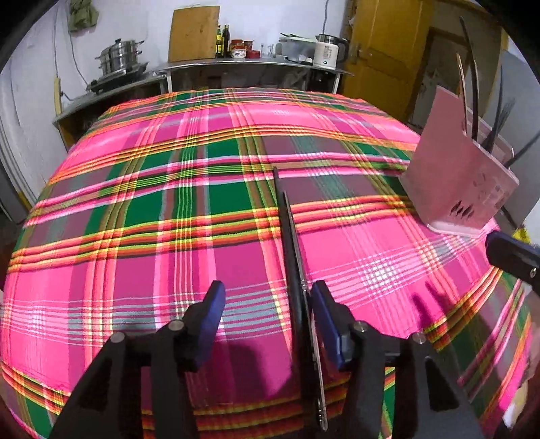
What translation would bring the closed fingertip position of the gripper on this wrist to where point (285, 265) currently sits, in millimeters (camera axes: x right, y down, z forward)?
(12, -12, 8)

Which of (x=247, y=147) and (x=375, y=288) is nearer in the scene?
(x=375, y=288)

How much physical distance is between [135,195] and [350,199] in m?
0.204

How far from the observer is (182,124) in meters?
0.257

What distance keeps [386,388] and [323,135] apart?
29.0 cm

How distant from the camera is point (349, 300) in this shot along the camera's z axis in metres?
0.125

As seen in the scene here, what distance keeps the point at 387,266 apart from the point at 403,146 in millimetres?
290

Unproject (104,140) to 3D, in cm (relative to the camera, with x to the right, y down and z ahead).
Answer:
(-26.8, -15.1, 23.9)

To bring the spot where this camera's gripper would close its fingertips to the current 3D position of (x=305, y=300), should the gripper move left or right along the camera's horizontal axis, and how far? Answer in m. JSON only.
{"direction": "right", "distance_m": 0.024}

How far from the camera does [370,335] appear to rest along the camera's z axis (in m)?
0.067

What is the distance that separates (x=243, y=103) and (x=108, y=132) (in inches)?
10.12

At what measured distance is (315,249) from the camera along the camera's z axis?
148 mm

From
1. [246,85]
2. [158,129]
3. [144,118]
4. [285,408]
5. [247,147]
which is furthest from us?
[246,85]

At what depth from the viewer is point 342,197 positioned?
0.185 m

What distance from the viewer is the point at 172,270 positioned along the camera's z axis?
0.128 meters

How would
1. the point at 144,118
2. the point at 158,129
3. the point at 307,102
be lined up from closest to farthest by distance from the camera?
1. the point at 158,129
2. the point at 144,118
3. the point at 307,102

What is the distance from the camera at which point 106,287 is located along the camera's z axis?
0.111 m

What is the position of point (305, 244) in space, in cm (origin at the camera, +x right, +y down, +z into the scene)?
(2.8, 0.9, 15.0)

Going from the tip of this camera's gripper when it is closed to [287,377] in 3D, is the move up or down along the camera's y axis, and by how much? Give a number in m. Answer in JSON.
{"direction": "down", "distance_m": 0.046}

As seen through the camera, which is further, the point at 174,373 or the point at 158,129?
the point at 158,129

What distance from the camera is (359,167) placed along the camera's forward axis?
0.223 m

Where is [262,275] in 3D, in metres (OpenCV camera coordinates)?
(-0.003, 0.028, 0.133)

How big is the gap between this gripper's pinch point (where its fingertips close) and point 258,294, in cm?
0.8

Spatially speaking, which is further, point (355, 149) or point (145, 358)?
point (355, 149)

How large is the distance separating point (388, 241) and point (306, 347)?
4.49 inches

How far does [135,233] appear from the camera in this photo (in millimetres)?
141

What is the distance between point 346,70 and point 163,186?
4.881ft
